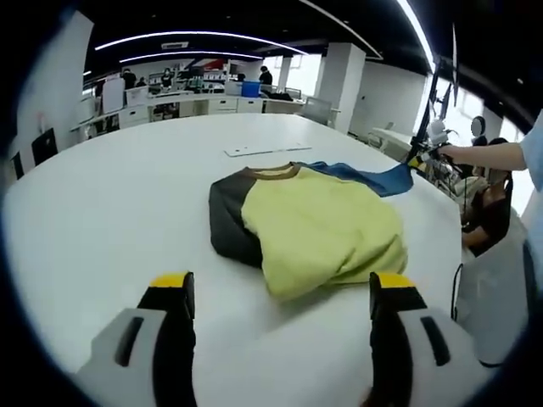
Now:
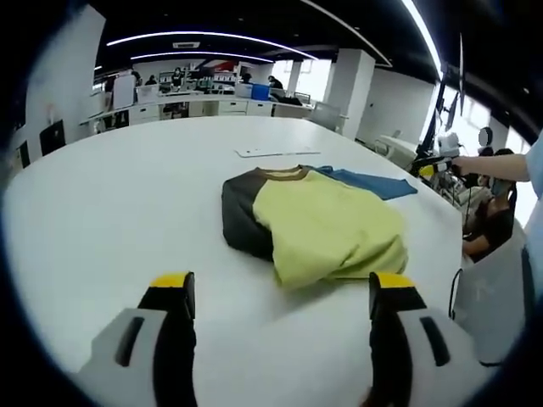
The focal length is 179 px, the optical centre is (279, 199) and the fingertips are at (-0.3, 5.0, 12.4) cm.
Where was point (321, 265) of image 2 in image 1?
[314, 275]
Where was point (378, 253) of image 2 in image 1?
[376, 255]
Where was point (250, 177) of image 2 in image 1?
[239, 178]
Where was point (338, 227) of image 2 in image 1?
[332, 228]
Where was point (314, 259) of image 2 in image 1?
[306, 268]
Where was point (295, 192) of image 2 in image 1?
[286, 191]
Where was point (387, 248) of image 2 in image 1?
[385, 250]
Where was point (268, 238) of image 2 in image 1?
[257, 246]
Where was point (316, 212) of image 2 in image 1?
[308, 212]
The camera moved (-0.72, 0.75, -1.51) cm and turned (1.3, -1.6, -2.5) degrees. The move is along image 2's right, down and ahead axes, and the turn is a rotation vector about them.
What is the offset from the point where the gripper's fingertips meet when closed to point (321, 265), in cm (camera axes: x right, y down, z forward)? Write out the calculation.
In image 1: (314, 275)
Lens distortion: small
Corrected for the turn = (314, 275) rotated by (-1.3, 1.6, 2.5) degrees = (316, 282)
Shift in y = 282 − 265 = 17 px
Pixels from centre = 282 − 199 = 83 px
Depth = (focal length × move down − pixels from centre × move ahead) / shift = (179 × 0.75 − 83 × (-1.51)) / 17 = (134.25 − (-125.33)) / 17 = 259.58 / 17 = 15.3 cm
Right of the camera ≈ 3.8 cm
Down from the camera ≈ 6.1 cm
From the fingertips = (right, down, depth) − fingertips = (3.8, 6.1, 15.3) − (-0.3, 5.0, 12.4) = (4.1, 1.1, 2.9) cm
Between the fingers? no
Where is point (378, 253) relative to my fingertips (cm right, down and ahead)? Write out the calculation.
In image 1: (376, 255)
Lens distortion: noticeable, but triangulation still works here
Corrected for the turn = (376, 255) rotated by (-1.3, 1.6, 2.5) degrees = (381, 265)
Shift in y = 265 − 253 = 12 px
Pixels from centre = 265 − 199 = 66 px
Depth = (focal length × move down − pixels from centre × move ahead) / shift = (179 × 0.75 − 66 × (-1.51)) / 12 = (134.25 − (-99.66)) / 12 = 233.91 / 12 = 19.5 cm
Right of the camera ≈ 12.6 cm
Down from the camera ≈ 6.9 cm
From the fingertips = (right, down, depth) − fingertips = (12.6, 6.9, 19.5) − (-0.3, 5.0, 12.4) = (12.9, 1.9, 7.1) cm
Between the fingers? no
